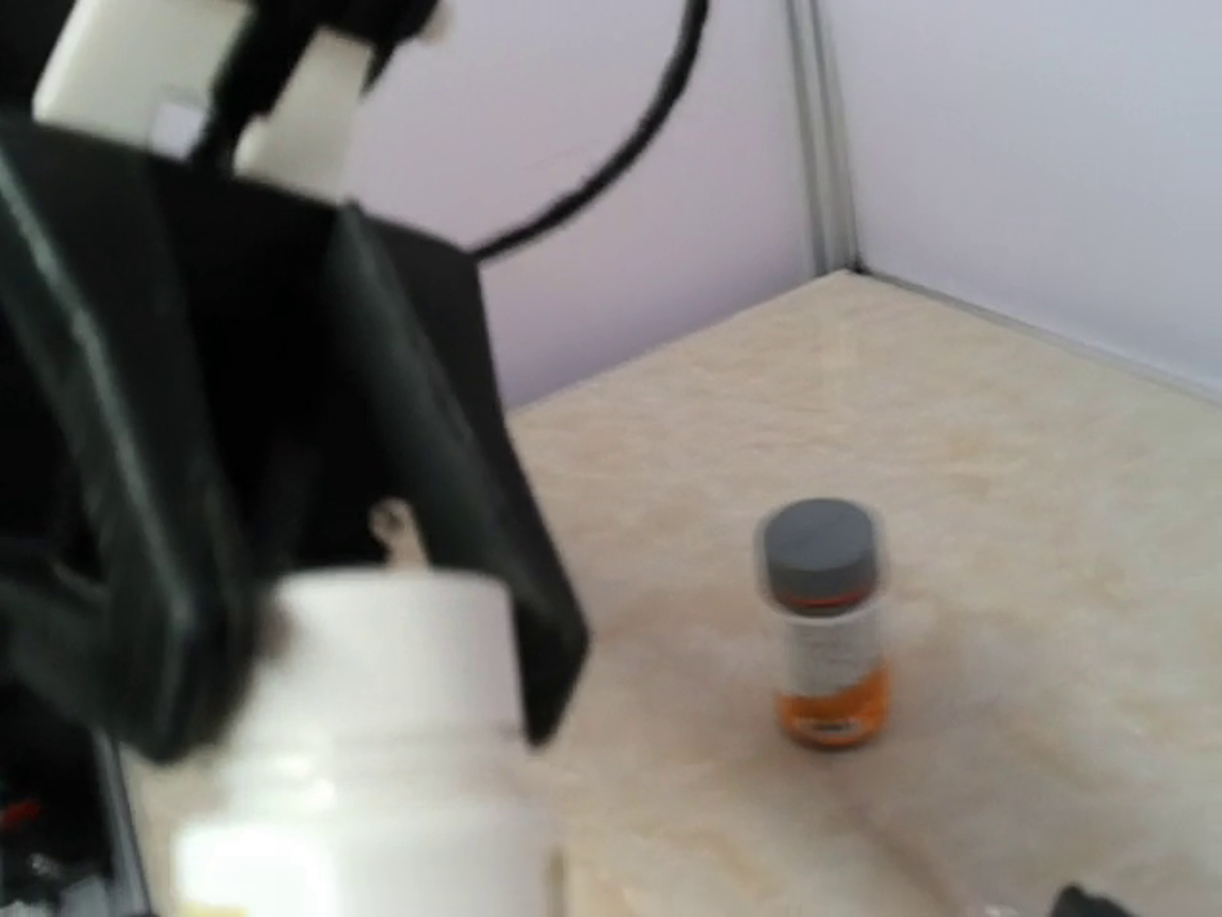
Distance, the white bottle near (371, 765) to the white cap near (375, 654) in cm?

0.8 cm

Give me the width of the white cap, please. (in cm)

1.3 cm

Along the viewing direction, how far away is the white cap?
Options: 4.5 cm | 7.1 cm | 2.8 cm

7.1 cm

